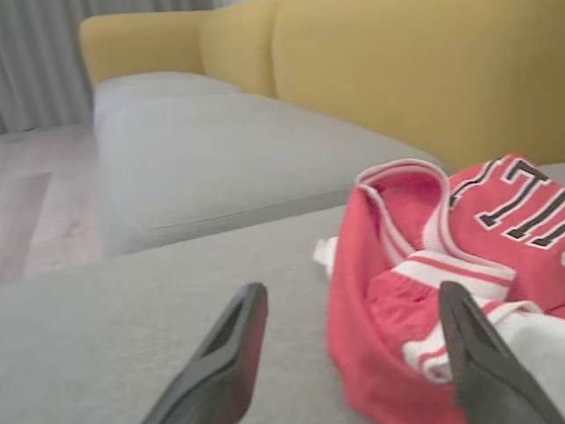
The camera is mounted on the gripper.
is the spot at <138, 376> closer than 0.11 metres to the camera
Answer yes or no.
No.
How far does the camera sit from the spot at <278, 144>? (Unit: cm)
The camera is 79.9 centimetres from the spot at <278, 144>.
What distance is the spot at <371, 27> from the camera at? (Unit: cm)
100.4 centimetres or so.
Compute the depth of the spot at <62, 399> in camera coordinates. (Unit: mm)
Roughly 234 millimetres.
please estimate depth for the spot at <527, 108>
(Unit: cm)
Somewhere near 67.5 centimetres.
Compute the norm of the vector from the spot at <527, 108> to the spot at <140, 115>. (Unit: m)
Around 0.950 metres, point to point.
